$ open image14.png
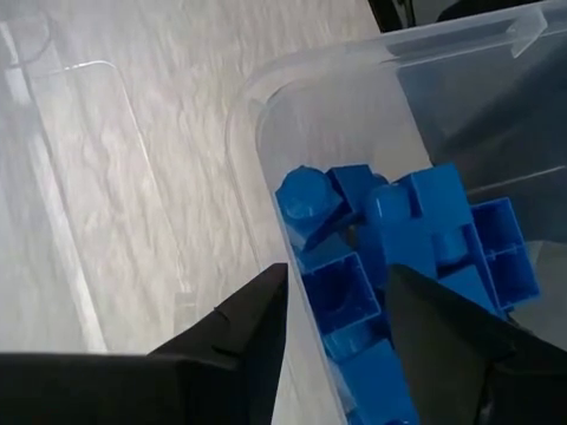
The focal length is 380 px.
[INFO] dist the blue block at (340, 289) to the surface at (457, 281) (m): 0.067
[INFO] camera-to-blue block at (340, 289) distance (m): 0.213
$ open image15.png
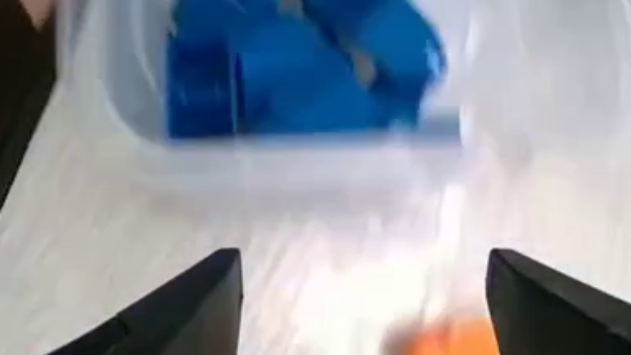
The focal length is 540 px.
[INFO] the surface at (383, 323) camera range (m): 0.295
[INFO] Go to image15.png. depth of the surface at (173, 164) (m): 0.301
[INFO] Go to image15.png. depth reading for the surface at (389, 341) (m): 0.293
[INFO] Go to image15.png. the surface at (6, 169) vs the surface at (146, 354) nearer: surface at (146, 354)
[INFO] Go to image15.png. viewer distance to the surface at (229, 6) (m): 0.273
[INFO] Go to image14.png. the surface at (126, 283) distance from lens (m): 0.257
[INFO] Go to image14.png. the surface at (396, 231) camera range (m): 0.212
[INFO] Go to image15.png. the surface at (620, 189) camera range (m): 0.348
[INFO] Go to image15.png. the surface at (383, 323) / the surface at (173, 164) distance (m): 0.147
